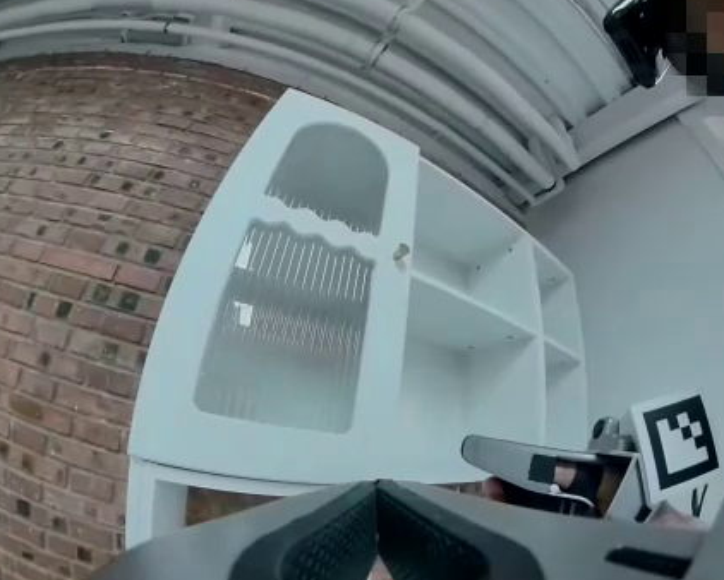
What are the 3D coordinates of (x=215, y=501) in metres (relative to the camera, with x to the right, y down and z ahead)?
(-0.313, 0.419, 0.378)

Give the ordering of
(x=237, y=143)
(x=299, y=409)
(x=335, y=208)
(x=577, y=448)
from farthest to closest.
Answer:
(x=237, y=143)
(x=577, y=448)
(x=335, y=208)
(x=299, y=409)

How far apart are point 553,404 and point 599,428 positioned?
651 mm

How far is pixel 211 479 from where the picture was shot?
19.7cm

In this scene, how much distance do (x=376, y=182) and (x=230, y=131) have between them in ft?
2.037

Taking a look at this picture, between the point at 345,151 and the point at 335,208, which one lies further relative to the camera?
the point at 345,151

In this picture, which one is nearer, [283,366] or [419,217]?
[283,366]

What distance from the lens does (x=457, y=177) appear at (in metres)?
1.232

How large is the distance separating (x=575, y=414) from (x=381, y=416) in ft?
2.234

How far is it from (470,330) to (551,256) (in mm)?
425

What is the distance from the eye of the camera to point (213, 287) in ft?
0.883

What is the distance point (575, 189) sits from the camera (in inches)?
45.27

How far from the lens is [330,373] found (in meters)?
0.295

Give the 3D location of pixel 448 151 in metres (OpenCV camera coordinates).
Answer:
(0.397, -0.665, 1.166)

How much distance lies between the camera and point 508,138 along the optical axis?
3.199ft

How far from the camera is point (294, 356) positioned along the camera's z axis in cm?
29.0

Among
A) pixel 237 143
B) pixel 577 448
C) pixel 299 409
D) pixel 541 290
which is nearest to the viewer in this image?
pixel 299 409

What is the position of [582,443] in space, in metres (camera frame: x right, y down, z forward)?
(0.625, 0.397, 0.501)

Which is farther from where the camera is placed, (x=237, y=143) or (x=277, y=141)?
(x=237, y=143)

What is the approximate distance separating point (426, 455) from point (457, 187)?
65.2 cm

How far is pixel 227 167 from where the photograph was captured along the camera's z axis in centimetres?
69.0

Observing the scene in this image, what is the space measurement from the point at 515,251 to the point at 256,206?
0.667m

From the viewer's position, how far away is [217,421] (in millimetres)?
218
